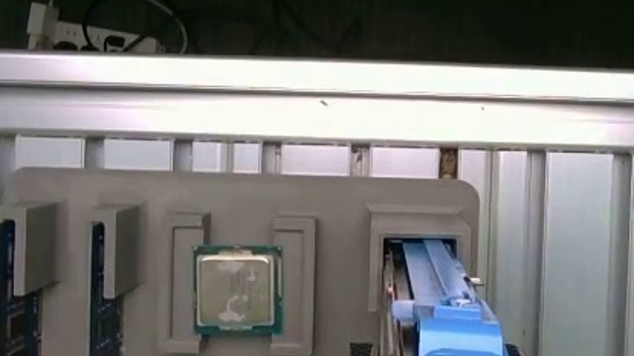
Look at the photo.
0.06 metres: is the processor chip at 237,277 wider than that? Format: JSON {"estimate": false}
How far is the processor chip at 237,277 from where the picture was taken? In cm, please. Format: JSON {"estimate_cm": 25.1}
